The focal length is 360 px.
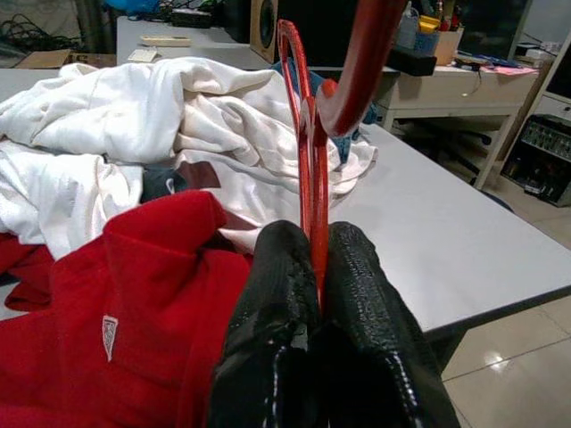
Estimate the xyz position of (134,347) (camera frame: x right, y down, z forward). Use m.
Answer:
(-0.062, 0.057, 0.153)

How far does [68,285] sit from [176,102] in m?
0.134

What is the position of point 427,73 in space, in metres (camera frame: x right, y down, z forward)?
(0.378, -0.359, 0.945)

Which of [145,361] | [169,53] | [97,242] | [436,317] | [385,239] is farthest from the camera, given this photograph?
[169,53]

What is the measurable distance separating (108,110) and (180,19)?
120.1 centimetres

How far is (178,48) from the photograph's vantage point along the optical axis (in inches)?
37.69

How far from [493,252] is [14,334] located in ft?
1.201

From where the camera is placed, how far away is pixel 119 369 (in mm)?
158

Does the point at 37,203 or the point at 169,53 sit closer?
the point at 37,203

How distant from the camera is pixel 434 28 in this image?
981 mm

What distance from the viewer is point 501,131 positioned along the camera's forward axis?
4.254ft

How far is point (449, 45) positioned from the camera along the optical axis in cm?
105.3

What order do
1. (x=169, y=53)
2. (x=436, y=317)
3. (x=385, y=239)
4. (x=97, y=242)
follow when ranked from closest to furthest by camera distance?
(x=97, y=242), (x=436, y=317), (x=385, y=239), (x=169, y=53)

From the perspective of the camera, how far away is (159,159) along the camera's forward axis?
246 mm

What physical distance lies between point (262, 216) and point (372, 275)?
203 millimetres

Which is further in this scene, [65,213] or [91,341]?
[65,213]

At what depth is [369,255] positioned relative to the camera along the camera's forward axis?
0.246ft

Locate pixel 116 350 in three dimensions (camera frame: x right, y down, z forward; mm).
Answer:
(-72, 61, 160)

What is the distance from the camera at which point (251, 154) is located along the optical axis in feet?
0.888

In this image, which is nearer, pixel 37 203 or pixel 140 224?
pixel 140 224

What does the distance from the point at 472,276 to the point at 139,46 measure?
0.961 meters

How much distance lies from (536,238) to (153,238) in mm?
378

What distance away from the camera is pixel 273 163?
279 millimetres
